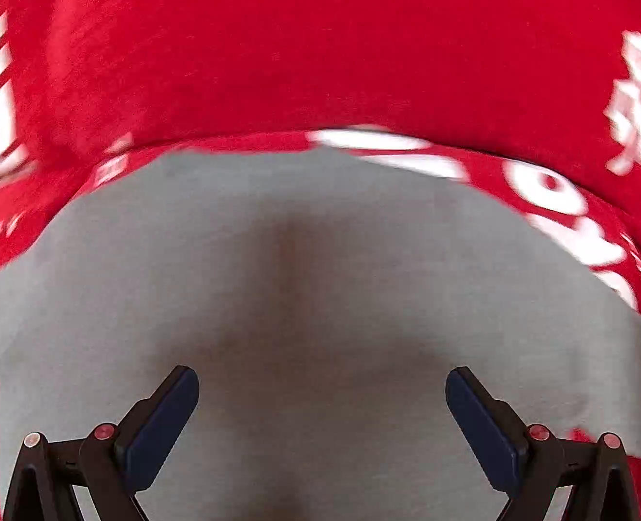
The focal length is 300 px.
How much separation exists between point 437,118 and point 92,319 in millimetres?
302

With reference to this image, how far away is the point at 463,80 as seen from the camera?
0.609 ft

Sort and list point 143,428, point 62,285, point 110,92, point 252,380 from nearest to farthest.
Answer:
point 143,428, point 252,380, point 62,285, point 110,92

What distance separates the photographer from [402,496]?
0.335 ft

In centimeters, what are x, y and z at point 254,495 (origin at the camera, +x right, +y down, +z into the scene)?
(-3.0, 10.6, 10.2)

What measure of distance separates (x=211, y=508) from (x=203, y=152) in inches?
9.91

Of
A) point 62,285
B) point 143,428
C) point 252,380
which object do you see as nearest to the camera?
point 143,428

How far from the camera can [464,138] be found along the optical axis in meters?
0.239

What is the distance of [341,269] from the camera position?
0.552ft

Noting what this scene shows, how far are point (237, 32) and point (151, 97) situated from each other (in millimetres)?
101

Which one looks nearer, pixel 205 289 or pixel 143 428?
pixel 143 428

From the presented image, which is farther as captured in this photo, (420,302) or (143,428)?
(420,302)

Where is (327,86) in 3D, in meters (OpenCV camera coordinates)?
(0.006, -0.138, 0.207)

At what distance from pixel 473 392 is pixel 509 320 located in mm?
96

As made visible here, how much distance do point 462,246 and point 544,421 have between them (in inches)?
4.83

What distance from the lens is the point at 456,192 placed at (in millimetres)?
203

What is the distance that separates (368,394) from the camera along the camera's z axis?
0.430 ft

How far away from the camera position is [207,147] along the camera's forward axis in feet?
0.777

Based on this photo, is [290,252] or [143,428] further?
[290,252]

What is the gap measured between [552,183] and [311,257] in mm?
269

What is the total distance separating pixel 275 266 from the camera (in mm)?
169

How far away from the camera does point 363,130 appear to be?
247 millimetres

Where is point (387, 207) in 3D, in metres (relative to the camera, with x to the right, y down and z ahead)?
(0.045, -0.036, 0.194)
